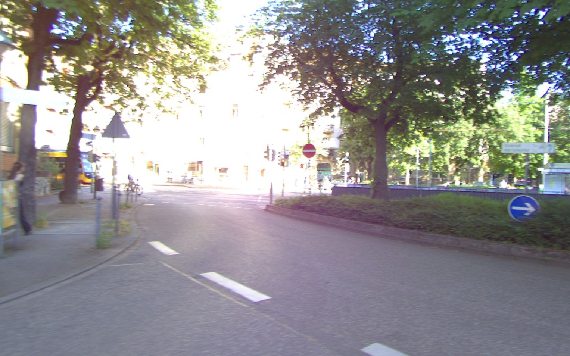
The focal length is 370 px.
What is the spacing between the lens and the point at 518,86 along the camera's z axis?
44.5 feet

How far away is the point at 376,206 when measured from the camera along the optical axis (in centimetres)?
1159

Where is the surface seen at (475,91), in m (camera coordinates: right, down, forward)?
(6.33, -2.80, 12.75)

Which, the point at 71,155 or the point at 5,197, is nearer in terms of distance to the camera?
the point at 5,197

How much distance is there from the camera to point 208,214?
43.5 feet

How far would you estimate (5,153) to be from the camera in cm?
1525

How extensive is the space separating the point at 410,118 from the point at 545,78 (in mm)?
4713

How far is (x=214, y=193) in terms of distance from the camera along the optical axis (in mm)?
26466

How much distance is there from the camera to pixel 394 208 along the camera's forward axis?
456 inches

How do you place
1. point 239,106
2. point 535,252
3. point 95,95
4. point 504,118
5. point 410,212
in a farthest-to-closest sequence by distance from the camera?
point 239,106 > point 504,118 > point 95,95 > point 410,212 > point 535,252

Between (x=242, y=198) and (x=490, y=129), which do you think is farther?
(x=490, y=129)

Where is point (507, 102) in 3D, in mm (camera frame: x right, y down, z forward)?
(25411, -8391, 43858)

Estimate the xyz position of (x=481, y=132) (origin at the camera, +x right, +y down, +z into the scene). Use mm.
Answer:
(20144, -4491, 39308)

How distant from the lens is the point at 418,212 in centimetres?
1018

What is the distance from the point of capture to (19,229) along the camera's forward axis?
7565 millimetres

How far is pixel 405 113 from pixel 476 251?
28.6 ft

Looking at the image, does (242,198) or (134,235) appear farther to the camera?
(242,198)

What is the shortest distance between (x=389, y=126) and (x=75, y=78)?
1397 centimetres

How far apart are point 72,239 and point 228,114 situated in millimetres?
42935

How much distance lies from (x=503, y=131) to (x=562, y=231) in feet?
128

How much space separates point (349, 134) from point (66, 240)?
11.3 metres

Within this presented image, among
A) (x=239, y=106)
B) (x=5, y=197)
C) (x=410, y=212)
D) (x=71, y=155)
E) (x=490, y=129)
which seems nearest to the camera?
(x=5, y=197)

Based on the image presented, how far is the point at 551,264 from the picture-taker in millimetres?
7284
